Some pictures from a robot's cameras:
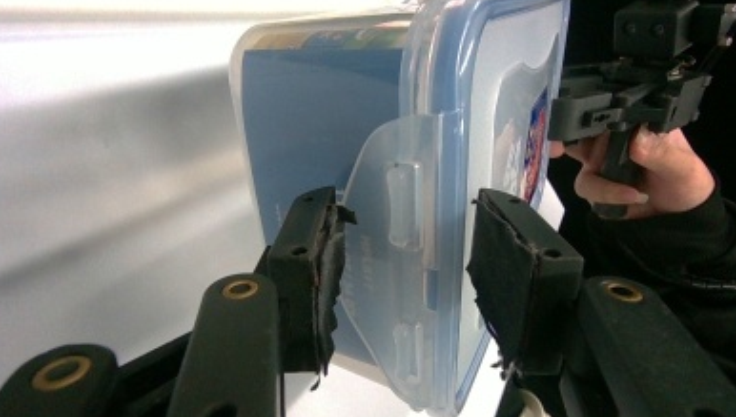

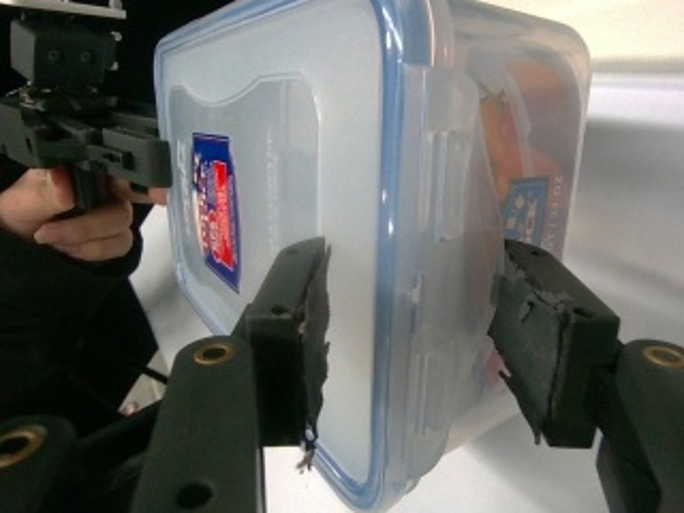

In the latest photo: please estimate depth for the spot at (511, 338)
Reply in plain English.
The spot at (511, 338) sits 0.088 metres from the camera.
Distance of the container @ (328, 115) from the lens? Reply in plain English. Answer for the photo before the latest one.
From the lens, the container @ (328, 115) is about 0.103 metres away.
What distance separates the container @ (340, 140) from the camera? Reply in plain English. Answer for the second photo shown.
The distance between the lens and the container @ (340, 140) is 0.092 metres.
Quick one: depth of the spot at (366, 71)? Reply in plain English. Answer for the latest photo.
The distance from the camera to the spot at (366, 71) is 0.081 metres.
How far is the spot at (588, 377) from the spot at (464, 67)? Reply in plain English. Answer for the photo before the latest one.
distance from the spot at (588, 377) to the spot at (464, 67) is roughly 0.063 metres
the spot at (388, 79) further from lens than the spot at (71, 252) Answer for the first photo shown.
nope
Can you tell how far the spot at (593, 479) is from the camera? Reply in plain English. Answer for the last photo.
The picture puts the spot at (593, 479) at a depth of 0.140 metres.
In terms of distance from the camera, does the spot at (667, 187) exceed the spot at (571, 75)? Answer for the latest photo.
yep
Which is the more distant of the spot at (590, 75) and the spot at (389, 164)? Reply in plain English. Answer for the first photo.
Between the spot at (590, 75) and the spot at (389, 164), the more distant from the lens is the spot at (590, 75).
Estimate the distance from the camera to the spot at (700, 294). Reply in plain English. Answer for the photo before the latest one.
Looking through the camera, the spot at (700, 294) is about 0.327 metres away.
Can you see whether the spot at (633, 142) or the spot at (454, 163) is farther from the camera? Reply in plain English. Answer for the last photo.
Between the spot at (633, 142) and the spot at (454, 163), the more distant from the lens is the spot at (633, 142).
